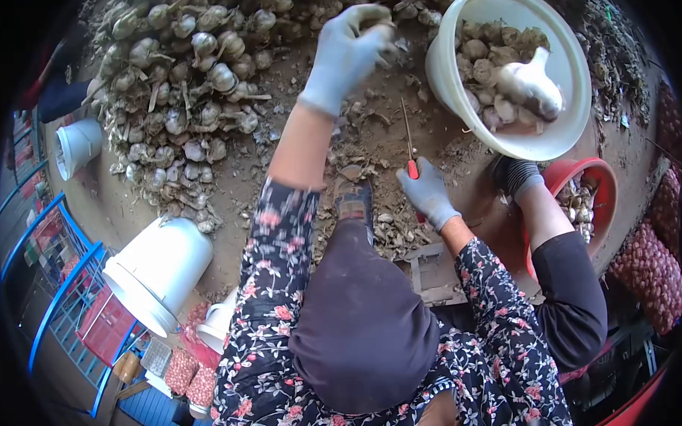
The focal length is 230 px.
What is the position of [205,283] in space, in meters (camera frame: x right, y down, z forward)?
(-0.680, 0.343, 0.961)

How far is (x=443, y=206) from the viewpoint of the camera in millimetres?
337

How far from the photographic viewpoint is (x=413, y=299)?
0.644ft

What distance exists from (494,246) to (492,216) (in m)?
0.104

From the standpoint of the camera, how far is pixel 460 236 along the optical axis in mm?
319

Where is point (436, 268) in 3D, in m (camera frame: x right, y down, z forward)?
(0.296, 0.171, 0.652)

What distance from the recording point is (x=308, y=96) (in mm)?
212

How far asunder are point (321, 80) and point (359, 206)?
1.072 feet

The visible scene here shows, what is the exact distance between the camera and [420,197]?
354 mm

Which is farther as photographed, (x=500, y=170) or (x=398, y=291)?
(x=500, y=170)

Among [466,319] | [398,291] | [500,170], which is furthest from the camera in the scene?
[500,170]

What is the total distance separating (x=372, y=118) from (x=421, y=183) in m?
0.194

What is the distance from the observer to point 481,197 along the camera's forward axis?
50.0 cm

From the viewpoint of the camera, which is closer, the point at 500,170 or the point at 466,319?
the point at 466,319

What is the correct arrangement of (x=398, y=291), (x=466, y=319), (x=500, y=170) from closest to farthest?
1. (x=398, y=291)
2. (x=466, y=319)
3. (x=500, y=170)

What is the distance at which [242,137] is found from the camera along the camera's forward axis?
1.686 feet

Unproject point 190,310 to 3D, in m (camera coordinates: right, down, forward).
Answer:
(-0.829, 0.520, 0.965)

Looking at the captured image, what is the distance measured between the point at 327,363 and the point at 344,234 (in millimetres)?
207

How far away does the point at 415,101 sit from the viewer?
1.380 feet

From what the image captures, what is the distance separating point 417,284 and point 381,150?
375 mm

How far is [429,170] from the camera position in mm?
363

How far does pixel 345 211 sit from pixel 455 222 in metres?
0.263

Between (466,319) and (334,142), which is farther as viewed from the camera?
(334,142)
